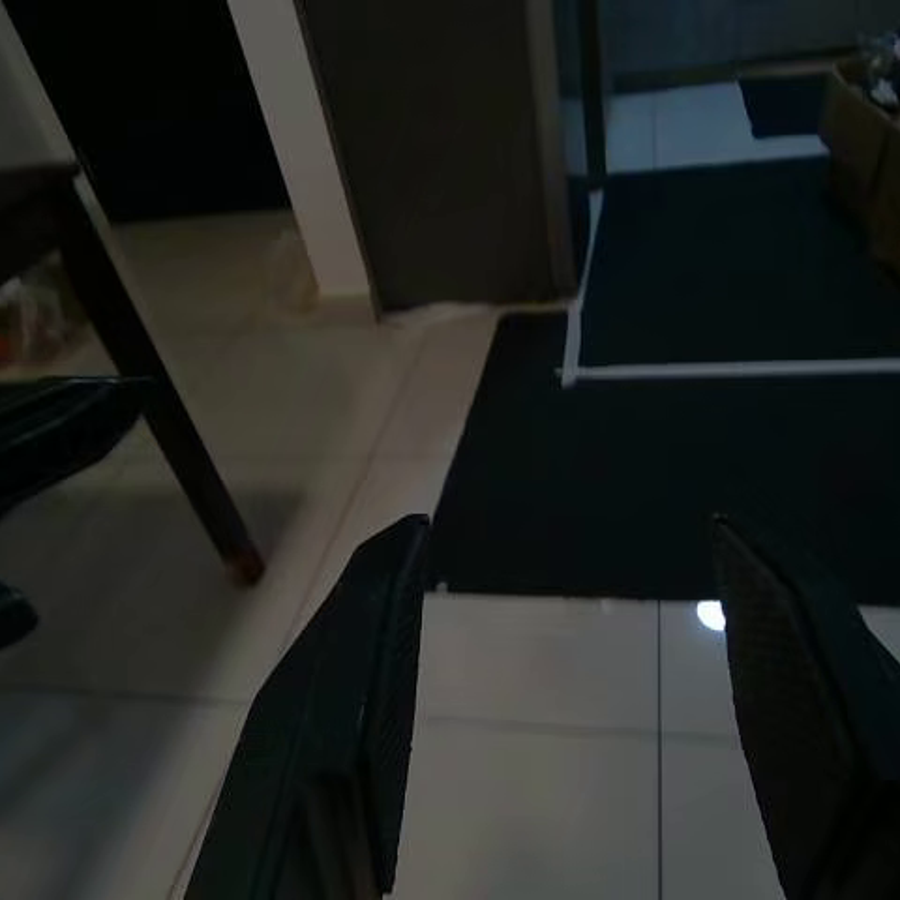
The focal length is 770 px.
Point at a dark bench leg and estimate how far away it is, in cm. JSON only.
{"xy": [94, 276], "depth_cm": 91.0}
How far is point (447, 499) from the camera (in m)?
1.26
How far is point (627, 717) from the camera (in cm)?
90.6
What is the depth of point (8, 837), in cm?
90.9
